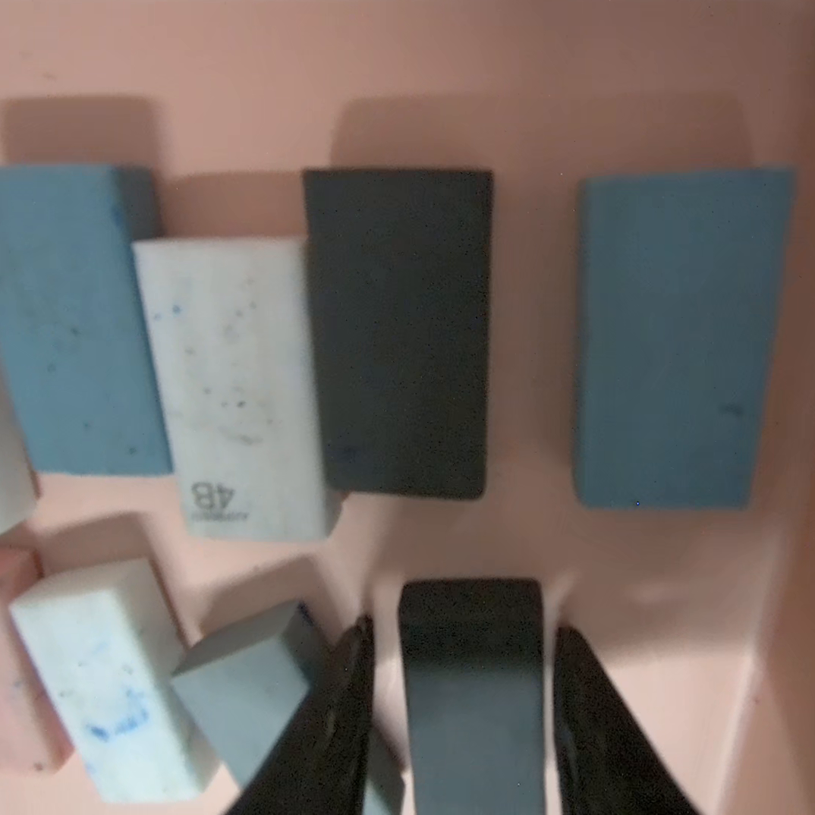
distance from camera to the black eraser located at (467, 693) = 8.6 cm.
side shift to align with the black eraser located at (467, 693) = Left by 0.1 cm.
